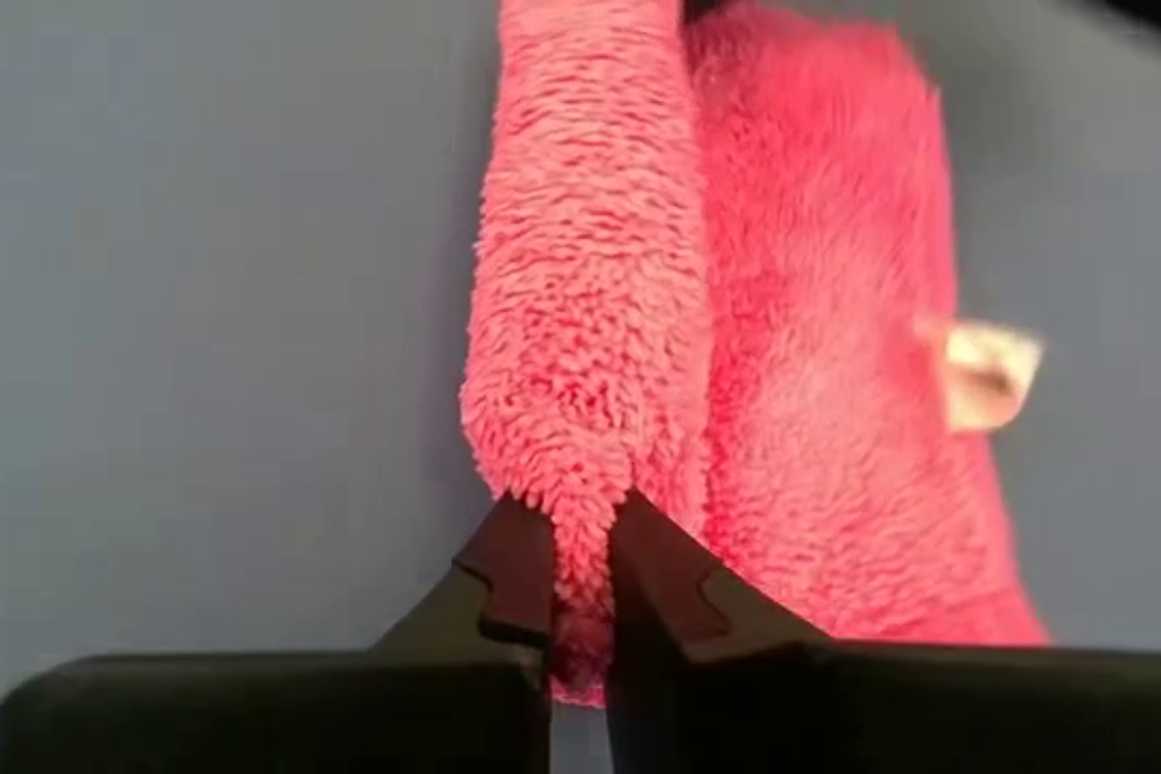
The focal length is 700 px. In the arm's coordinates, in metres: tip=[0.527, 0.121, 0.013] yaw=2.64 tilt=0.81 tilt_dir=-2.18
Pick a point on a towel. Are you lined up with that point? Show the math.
Towel: pixel (766, 170)
Spot straight below the gripper: (553, 508)
Offset right in the picture ≈ 0.044 m
Offset up in the picture ≈ 0.068 m
Picture right, in the arm's axes = (cos(yaw), sin(yaw)) = (cos(2.64), sin(2.64)) = (-0.877, 0.481)
Picture up, in the arm's axes = (-sin(yaw), cos(yaw)) = (-0.481, -0.877)
Move = offset right · picture right + offset up · picture up = 0.044 · (-0.877, 0.481) + 0.068 · (-0.481, -0.877) = (-0.071, -0.038) m
Target = tip + move = (0.527, 0.121) + (-0.071, -0.038) = (0.456, 0.083) m
Distance to move = √((-0.071)² + (-0.038)²) = 0.081 m
Lined up (within 0.02 m)? 0.081 ≥ 0.02, so no
